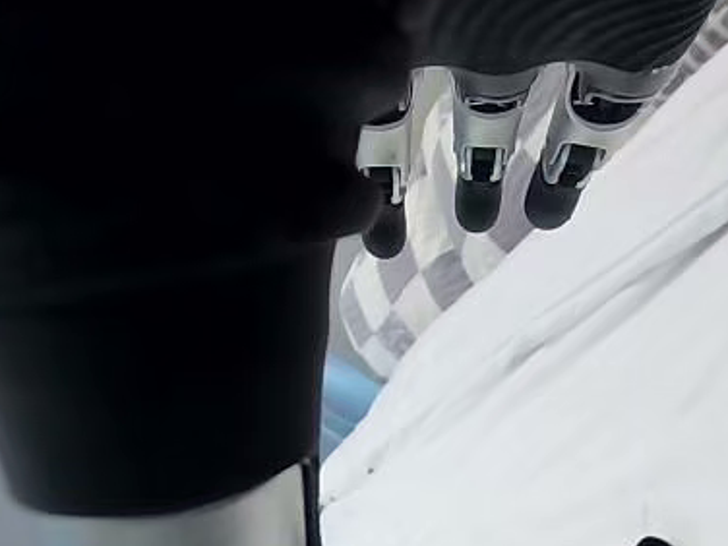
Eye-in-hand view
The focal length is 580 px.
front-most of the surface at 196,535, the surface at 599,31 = surface at 196,535
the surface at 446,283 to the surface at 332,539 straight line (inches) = 15.2
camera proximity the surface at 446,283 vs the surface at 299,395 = surface at 299,395
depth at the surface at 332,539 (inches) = 30.3
